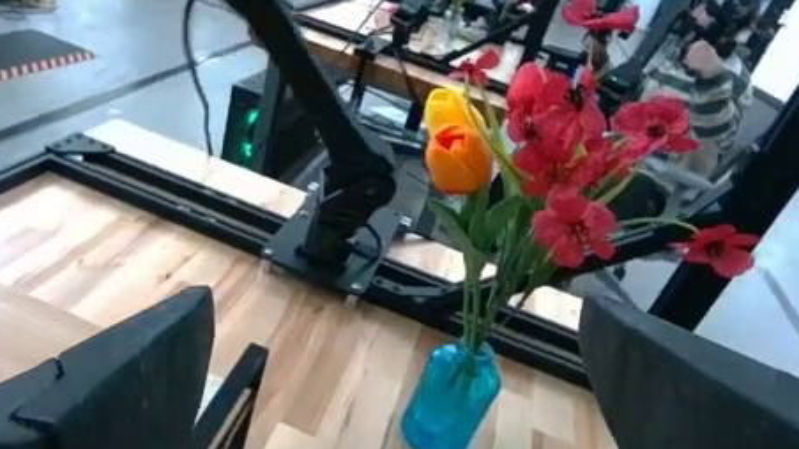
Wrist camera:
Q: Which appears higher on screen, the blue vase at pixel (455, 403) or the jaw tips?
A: The jaw tips.
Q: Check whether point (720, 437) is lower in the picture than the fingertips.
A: Yep.
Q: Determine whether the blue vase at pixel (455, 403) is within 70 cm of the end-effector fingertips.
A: Yep.
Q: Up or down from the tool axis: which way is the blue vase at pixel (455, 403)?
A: Down.
